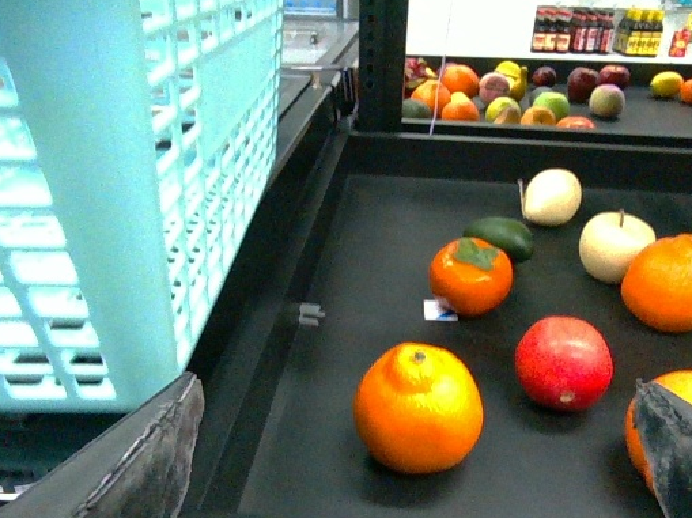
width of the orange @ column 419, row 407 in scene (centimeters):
10.0
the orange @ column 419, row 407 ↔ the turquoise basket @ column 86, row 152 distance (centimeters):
28.8
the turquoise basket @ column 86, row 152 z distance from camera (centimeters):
17.2
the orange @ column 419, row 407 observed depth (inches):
15.5
